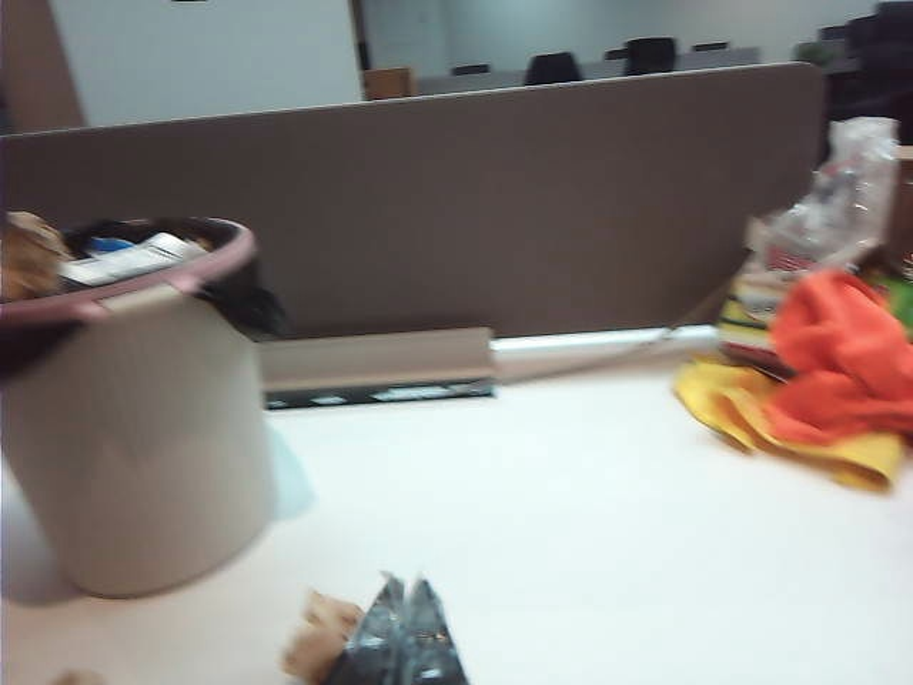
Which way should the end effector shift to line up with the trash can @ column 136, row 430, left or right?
left
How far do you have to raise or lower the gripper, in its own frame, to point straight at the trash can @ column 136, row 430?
down 0.218 metres
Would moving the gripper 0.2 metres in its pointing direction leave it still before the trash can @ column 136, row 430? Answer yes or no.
yes
